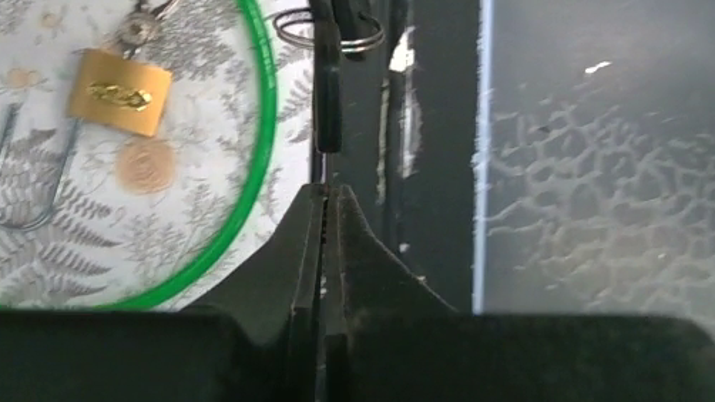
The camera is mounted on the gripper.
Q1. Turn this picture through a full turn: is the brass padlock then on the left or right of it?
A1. left

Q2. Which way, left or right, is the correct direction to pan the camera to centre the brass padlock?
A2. left

